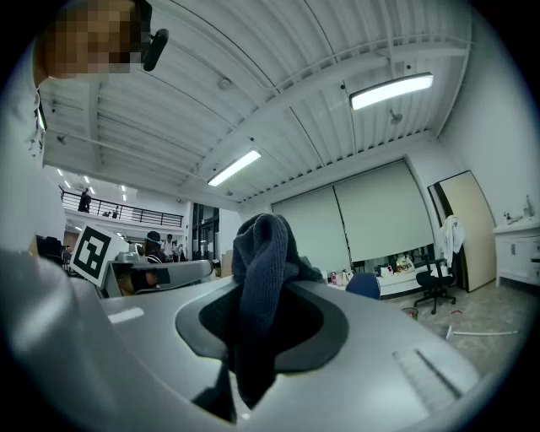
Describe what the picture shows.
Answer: A fisheye view of a bright indoor workspace shows a dark blue knitted cloth item held over a grey surface, with a person with a pixelated face at the upper left and window blinds, chairs and a door in the background.
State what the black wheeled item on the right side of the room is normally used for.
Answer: Sitting on
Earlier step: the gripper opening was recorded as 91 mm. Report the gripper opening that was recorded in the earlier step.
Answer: The recorded gripper opening was 91 mm.
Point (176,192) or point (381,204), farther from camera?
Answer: point (176,192)
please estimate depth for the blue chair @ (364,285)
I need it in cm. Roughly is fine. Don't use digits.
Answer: one hundred twenty-six centimetres
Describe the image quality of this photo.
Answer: The image has strong fisheye distortion with dark corners, and it looks slightly soft with a cool tint.
